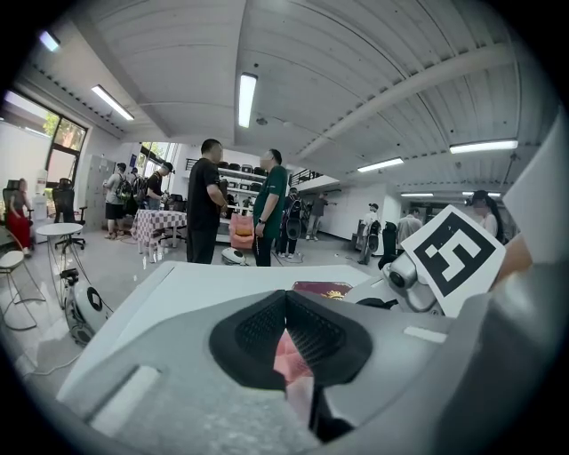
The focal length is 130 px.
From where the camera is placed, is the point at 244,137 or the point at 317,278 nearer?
the point at 317,278

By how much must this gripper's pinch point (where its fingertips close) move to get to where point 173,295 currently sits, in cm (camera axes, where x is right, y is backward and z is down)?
(-25.4, -11.9, 10.6)

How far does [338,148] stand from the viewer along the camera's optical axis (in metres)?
3.059

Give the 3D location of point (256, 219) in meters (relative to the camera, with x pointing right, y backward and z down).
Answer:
(-0.300, -1.457, -0.054)

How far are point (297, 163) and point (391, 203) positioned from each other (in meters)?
3.878

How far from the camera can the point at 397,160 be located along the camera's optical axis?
2088 millimetres

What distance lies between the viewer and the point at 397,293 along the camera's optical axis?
0.107 m

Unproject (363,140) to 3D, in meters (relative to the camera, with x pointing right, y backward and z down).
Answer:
(1.782, -2.454, -1.887)

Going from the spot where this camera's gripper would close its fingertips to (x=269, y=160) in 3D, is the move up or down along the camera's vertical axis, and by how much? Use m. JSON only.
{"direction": "up", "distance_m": 0.787}

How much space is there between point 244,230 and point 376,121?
11.374ft

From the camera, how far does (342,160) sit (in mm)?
3610

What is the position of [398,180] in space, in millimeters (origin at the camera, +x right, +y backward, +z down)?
(4128, -3806, -1581)

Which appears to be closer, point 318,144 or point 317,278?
point 317,278

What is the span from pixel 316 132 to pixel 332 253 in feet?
11.270

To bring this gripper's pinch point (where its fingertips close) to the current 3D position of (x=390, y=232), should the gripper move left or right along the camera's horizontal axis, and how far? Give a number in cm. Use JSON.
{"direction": "right", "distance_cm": 186.8}

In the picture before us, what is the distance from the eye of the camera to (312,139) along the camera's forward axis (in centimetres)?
292.8

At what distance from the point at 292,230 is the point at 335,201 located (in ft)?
12.474

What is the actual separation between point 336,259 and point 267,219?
3.023 m

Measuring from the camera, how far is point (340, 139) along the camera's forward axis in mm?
2641

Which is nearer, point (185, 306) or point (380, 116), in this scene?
point (185, 306)

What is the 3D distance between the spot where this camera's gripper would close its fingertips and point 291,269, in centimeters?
45.0

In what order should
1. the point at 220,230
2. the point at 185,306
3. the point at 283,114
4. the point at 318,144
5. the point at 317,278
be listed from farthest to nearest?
the point at 220,230
the point at 318,144
the point at 283,114
the point at 317,278
the point at 185,306

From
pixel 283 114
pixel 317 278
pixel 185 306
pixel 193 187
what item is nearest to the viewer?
pixel 185 306

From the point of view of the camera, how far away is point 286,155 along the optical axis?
391.0 centimetres

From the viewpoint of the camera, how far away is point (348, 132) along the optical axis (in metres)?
2.336

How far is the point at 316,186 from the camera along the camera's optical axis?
563.0 cm

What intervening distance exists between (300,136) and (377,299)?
358.4cm
